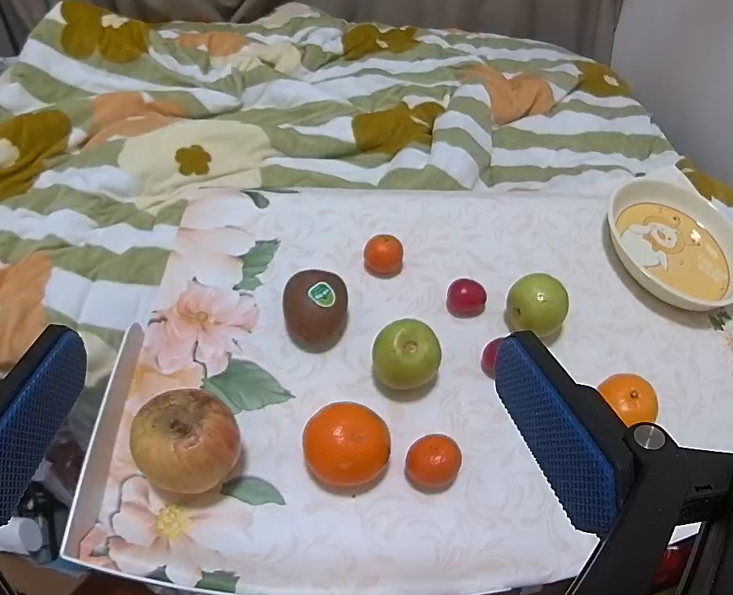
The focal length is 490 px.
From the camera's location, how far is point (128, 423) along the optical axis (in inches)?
12.92

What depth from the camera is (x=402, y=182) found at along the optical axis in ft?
2.402

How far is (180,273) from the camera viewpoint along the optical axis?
0.429 m

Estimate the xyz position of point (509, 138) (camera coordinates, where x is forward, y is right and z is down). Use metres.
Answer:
(0.957, 0.311, -0.321)

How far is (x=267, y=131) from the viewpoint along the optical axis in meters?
0.849

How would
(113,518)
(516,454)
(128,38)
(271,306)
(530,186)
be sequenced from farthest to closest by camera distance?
(128,38), (530,186), (271,306), (516,454), (113,518)

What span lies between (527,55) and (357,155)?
72.4 centimetres

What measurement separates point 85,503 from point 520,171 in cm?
86.6

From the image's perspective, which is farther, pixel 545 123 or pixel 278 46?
pixel 278 46

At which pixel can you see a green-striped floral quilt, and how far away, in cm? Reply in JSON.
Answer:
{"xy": [218, 120], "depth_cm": 84.0}

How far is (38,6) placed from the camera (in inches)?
43.69

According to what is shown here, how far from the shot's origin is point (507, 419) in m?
0.362

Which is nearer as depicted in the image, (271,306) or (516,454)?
(516,454)

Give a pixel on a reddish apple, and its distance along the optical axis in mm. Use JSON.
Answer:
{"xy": [184, 441], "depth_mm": 271}

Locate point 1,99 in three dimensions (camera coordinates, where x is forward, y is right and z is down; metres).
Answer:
(0.793, -0.815, -0.409)

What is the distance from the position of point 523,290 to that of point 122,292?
1.775 feet

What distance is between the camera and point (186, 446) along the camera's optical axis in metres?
0.269

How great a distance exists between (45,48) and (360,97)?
0.776m

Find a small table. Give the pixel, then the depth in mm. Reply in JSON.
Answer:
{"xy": [375, 537], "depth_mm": 301}

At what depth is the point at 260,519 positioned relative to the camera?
0.302 metres

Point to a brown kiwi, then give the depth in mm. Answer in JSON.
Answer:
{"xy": [314, 307], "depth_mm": 374}
